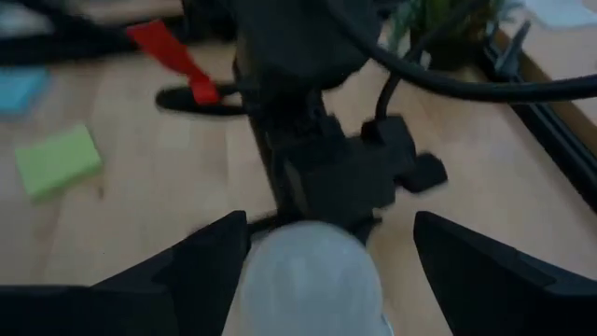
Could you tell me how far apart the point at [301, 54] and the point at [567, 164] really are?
about 32.6 cm
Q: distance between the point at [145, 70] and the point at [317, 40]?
about 38.6 cm
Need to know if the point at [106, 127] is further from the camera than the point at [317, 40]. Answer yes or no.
yes
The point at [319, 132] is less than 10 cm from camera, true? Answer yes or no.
no
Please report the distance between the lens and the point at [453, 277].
about 8.3 cm
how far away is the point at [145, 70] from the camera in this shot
about 42.7 cm
